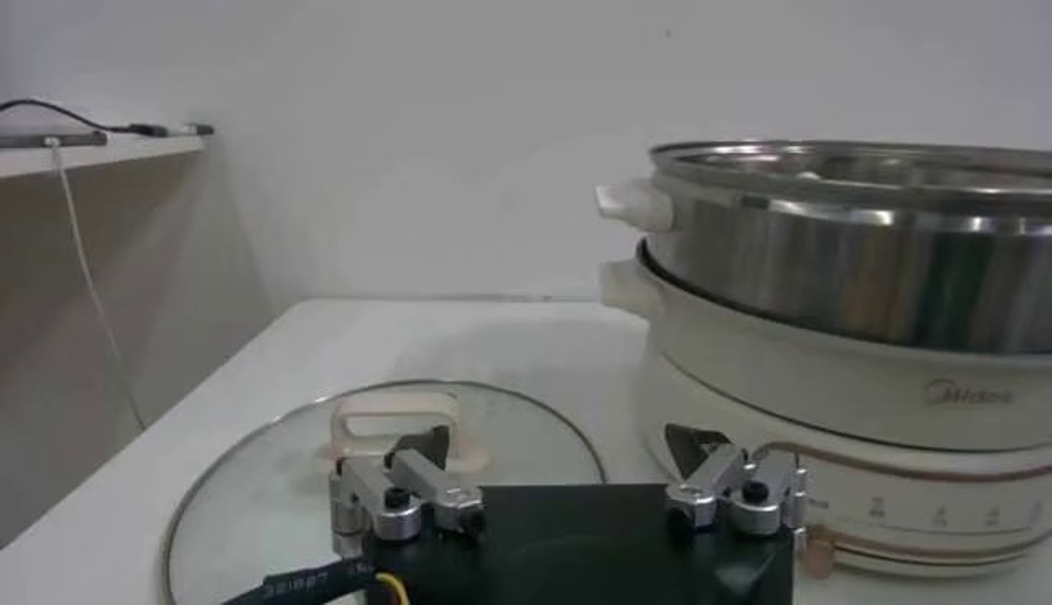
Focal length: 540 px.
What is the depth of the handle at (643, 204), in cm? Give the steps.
Physical size ≈ 4.7 cm
Opposite edges: (597, 204), (673, 204)
Size in the image = 673 − 597 = 76 px
Depth = focal length × physical size ÷ size in the image = 540 × 4.7 ÷ 76 = 33.4 cm
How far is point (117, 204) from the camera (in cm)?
69.2
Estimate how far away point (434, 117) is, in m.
0.646
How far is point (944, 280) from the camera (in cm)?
23.8
